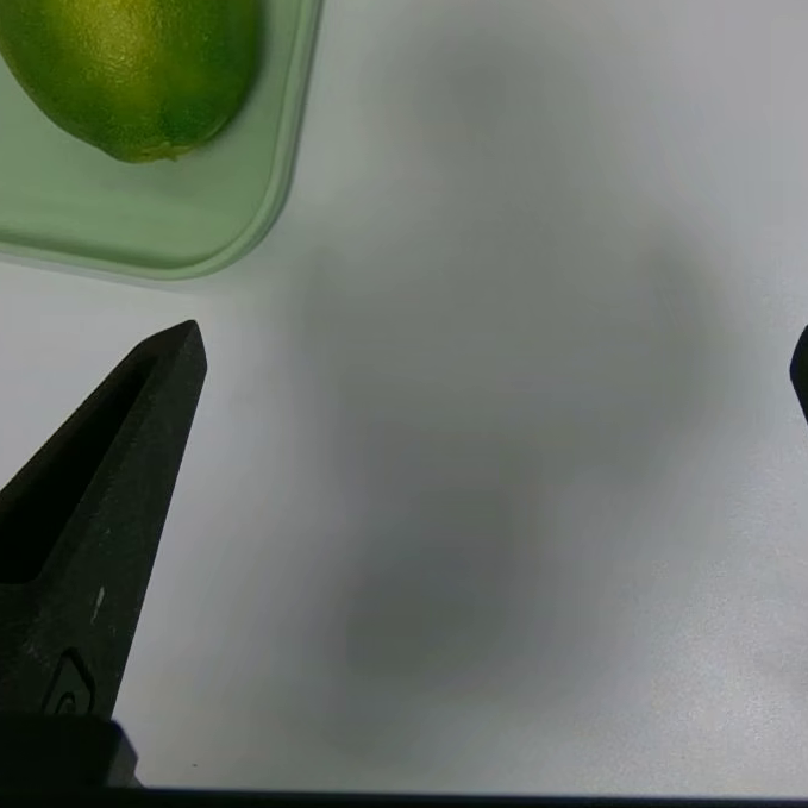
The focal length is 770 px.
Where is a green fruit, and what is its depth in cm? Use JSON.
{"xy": [123, 26], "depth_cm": 17.5}
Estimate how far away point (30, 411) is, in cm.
24.8
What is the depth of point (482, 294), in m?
0.213
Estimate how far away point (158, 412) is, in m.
0.099
